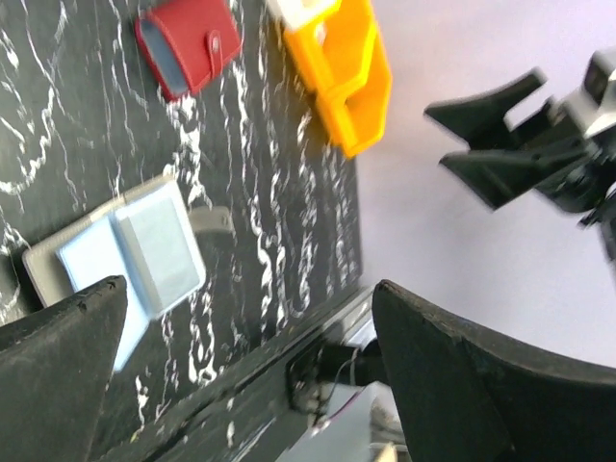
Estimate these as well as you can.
| the card holder at (186,33) lateral offset (centimeters; positive means right) | -6 |
| the card holder at (186,33) depth (from camera) (centimeters) | 35 |
